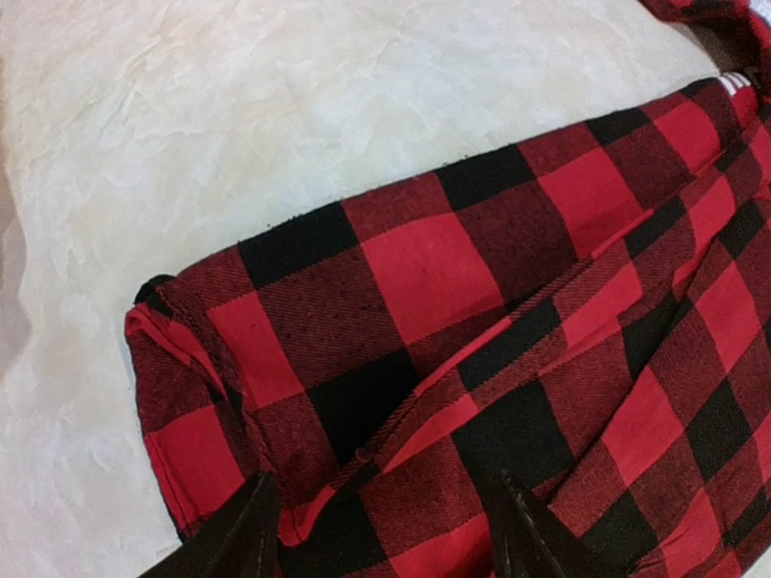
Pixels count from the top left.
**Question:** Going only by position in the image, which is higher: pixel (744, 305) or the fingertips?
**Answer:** Pixel (744, 305).

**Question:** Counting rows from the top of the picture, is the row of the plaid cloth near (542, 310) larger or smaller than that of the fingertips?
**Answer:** Smaller.

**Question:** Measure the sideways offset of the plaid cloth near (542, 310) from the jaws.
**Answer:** Right: 5.4 cm.

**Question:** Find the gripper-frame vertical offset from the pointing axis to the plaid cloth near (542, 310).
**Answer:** Up: 2.3 cm.

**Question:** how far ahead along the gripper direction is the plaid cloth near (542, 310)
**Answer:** 5.4 cm.

